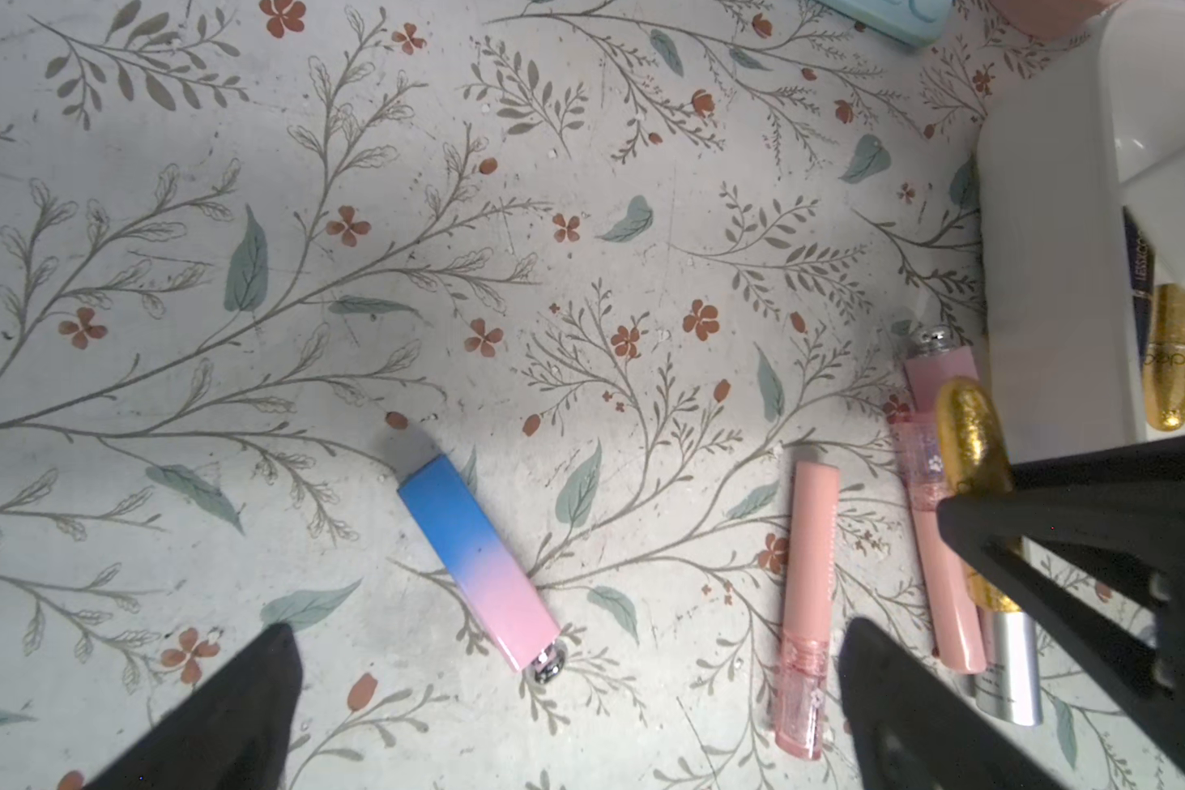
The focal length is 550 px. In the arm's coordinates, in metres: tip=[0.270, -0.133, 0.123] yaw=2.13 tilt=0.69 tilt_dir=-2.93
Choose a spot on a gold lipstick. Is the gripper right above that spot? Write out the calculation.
Gold lipstick: at (1173, 327)
Going straight down, the gripper lands at: (492, 552)
Offset right in the picture ≈ 0.347 m
Offset up in the picture ≈ 0.086 m
Picture right, in the arm's axes = (cos(yaw), sin(yaw)) = (cos(2.13), sin(2.13)) = (-0.531, 0.848)
Picture up, in the arm's axes = (-sin(yaw), cos(yaw)) = (-0.848, -0.531)
Move = offset right × picture right + offset up × picture up = 0.347 × (-0.531, 0.848) + 0.086 × (-0.848, -0.531) = (-0.257, 0.249) m
Goal = tip + move = (0.270, -0.133) + (-0.257, 0.249) = (0.013, 0.116) m
Distance to move = √((-0.257)² + 0.249²) = 0.358 m
Lined up (within 0.02 m)? 0.358 ≥ 0.02, so no
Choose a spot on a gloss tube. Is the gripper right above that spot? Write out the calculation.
Gloss tube: at (816, 479)
Going straight down, the gripper lands at: (492, 552)
Offset right in the picture ≈ 0.132 m
Offset up in the picture ≈ 0.019 m
Picture right, in the arm's axes = (cos(yaw), sin(yaw)) = (cos(2.13), sin(2.13)) = (-0.531, 0.848)
Picture up, in the arm's axes = (-sin(yaw), cos(yaw)) = (-0.848, -0.531)
Move = offset right × picture right + offset up × picture up = 0.132 × (-0.531, 0.848) + 0.019 × (-0.848, -0.531) = (-0.086, 0.102) m
Goal = tip + move = (0.270, -0.133) + (-0.086, 0.102) = (0.184, -0.031) m
Distance to move = √((-0.086)² + 0.102²) = 0.133 m
Lined up (within 0.02 m)? 0.133 ≥ 0.02, so no
